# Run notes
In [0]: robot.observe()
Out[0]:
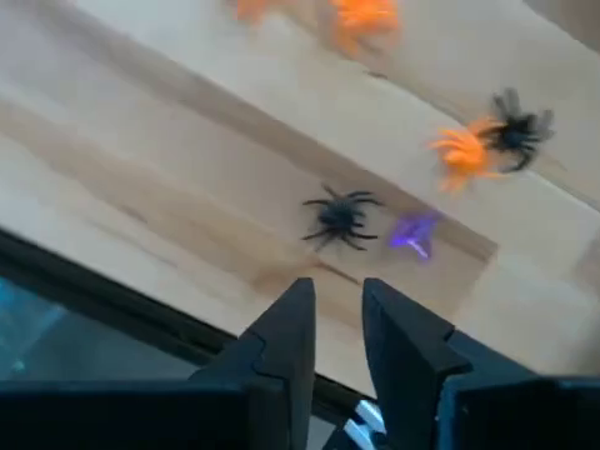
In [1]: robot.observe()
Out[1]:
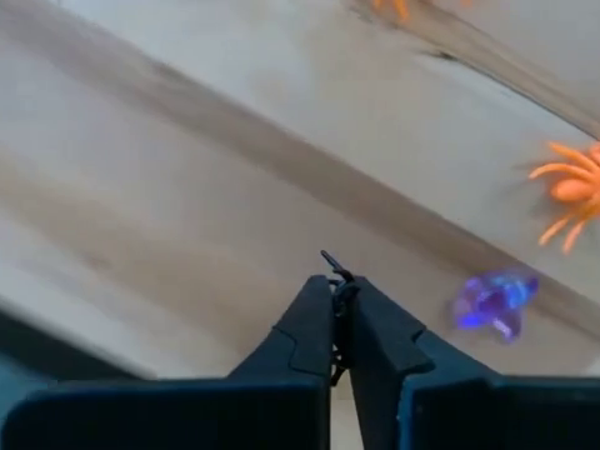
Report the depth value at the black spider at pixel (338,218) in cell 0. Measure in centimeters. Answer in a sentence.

Measured from the camera, the black spider at pixel (338,218) in cell 0 is 18.1 cm away.

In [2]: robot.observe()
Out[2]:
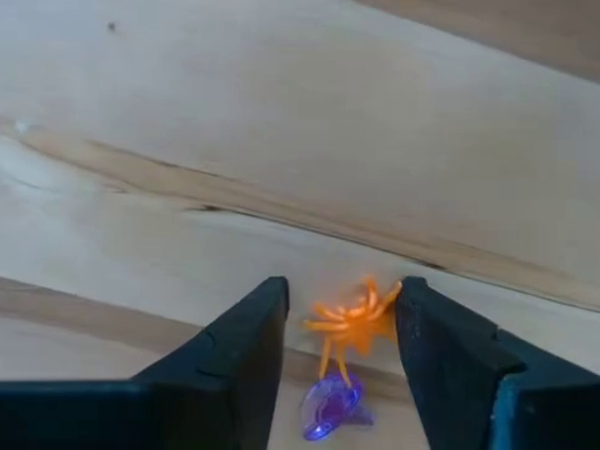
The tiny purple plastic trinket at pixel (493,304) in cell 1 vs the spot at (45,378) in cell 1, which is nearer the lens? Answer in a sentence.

Between the tiny purple plastic trinket at pixel (493,304) in cell 1 and the spot at (45,378) in cell 1, the one more in the foreground is the tiny purple plastic trinket at pixel (493,304) in cell 1.

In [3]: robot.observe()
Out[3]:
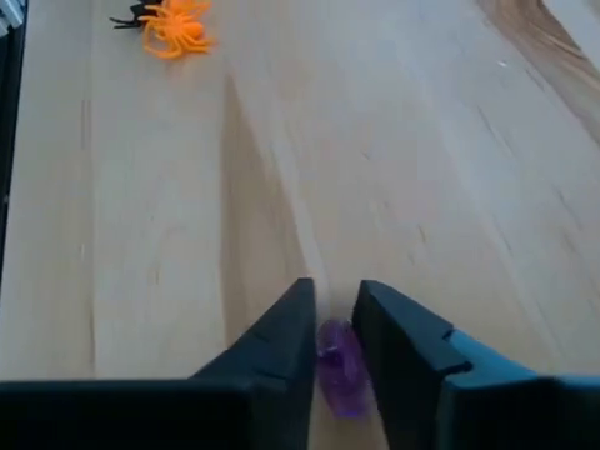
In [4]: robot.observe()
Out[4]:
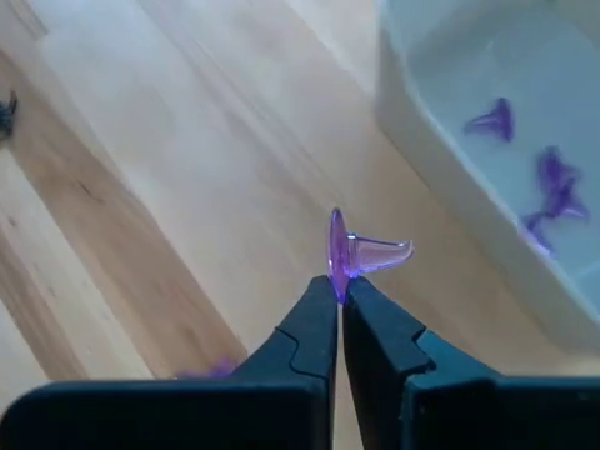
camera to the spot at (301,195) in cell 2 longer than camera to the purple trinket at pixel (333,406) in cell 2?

No.

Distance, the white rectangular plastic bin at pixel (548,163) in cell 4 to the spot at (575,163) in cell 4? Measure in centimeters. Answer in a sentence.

Between the white rectangular plastic bin at pixel (548,163) in cell 4 and the spot at (575,163) in cell 4, the distance is 1.5 cm.

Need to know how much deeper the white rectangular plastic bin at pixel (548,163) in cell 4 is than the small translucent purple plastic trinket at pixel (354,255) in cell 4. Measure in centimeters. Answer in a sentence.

The white rectangular plastic bin at pixel (548,163) in cell 4 sits deeper in the scene than the small translucent purple plastic trinket at pixel (354,255) in cell 4, by 10.2 cm.

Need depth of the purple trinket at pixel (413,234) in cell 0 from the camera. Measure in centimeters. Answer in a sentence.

The estimated depth of the purple trinket at pixel (413,234) in cell 0 from the camera is 18.4 cm.

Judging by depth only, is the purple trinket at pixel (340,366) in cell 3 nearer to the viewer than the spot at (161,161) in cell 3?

Yes.

